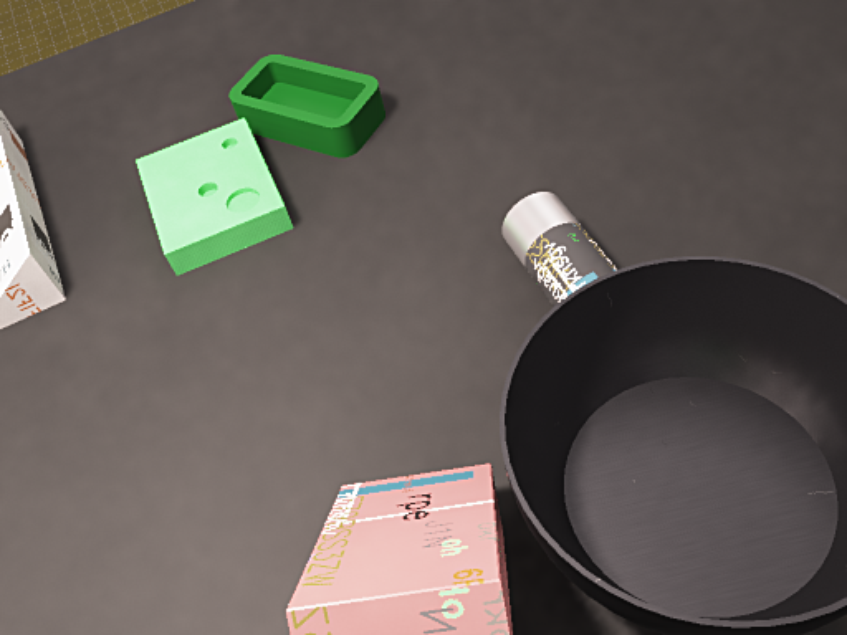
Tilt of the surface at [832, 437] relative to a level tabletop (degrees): 52
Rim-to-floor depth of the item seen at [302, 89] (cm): 1.5
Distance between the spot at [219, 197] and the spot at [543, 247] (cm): 18.4
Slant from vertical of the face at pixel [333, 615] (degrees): 45
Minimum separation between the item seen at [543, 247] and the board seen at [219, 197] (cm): 11.8
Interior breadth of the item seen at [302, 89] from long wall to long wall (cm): 3.2
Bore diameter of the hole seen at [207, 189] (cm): 1.1
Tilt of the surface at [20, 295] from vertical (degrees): 0
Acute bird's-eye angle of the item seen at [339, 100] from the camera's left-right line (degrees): 29
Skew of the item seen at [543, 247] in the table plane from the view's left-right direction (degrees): 66
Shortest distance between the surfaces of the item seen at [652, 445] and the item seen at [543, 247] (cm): 2.0
